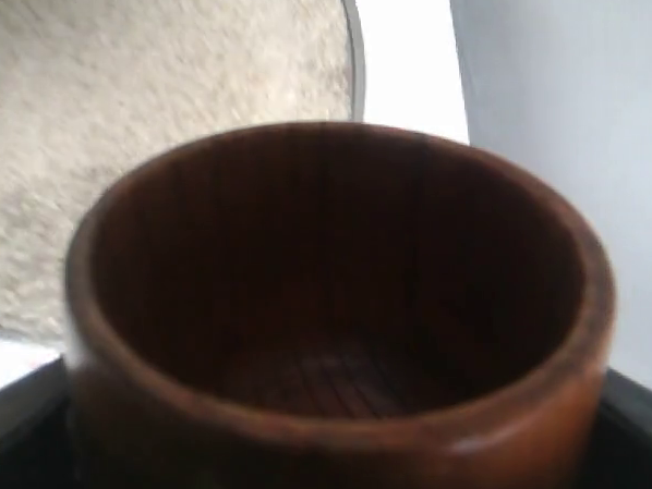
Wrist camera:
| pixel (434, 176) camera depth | 10 cm |
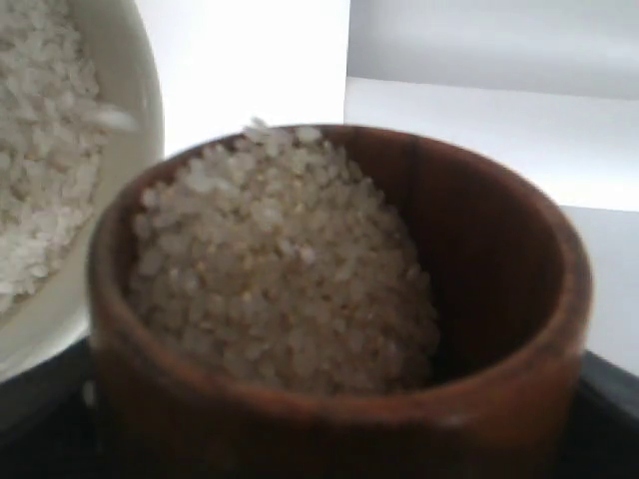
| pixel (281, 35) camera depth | 28 cm |
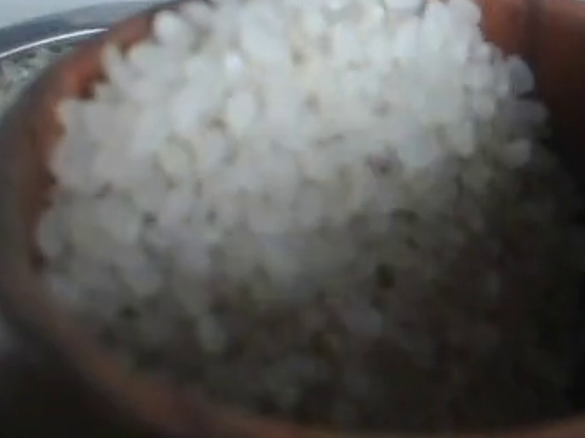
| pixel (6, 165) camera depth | 8 cm |
